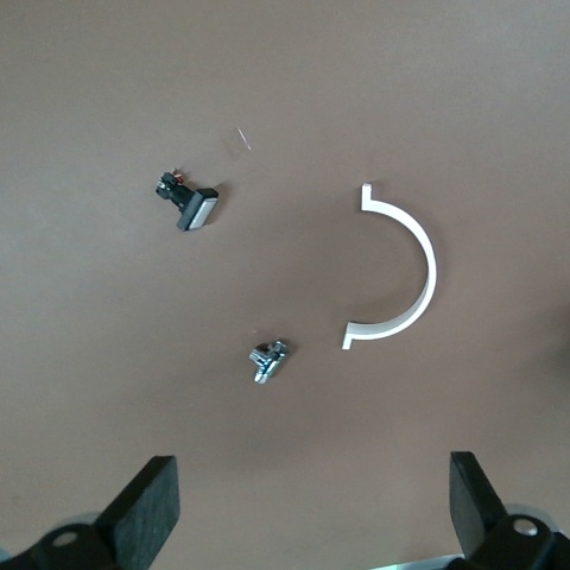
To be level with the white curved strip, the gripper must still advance 0.38 m.
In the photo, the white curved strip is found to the right of the gripper.
